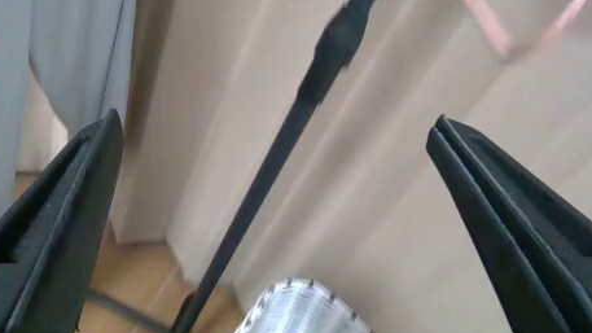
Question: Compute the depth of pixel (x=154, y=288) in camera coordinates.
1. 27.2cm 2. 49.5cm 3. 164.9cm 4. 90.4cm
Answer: 4. 90.4cm

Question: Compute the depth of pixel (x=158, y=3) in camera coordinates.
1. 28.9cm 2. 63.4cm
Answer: 2. 63.4cm

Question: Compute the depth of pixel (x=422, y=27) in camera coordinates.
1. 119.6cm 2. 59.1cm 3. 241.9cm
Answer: 2. 59.1cm

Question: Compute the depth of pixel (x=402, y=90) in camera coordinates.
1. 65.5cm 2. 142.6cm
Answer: 1. 65.5cm

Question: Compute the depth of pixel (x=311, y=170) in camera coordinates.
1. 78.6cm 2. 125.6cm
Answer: 1. 78.6cm

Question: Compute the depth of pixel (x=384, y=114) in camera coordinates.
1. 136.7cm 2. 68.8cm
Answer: 2. 68.8cm

